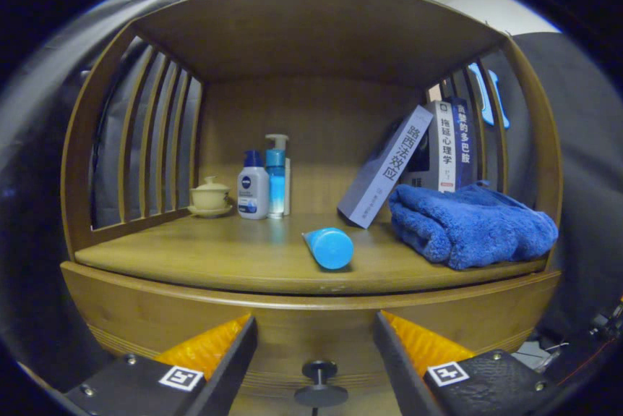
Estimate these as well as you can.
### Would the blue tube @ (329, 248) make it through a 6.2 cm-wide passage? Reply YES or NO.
YES

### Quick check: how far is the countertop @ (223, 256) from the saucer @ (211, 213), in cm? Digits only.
24.3

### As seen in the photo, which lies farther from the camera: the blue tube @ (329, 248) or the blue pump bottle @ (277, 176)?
blue pump bottle

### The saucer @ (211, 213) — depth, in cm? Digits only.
41.5

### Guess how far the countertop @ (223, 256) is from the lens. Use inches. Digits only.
8.2

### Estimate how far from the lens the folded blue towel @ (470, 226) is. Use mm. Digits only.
171

